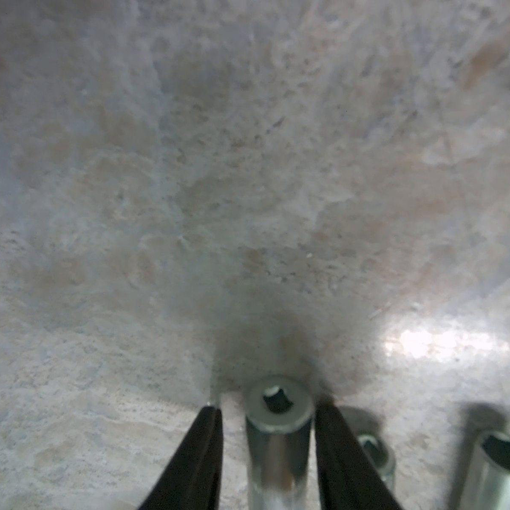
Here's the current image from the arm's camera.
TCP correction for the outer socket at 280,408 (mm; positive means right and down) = (+3, -14)
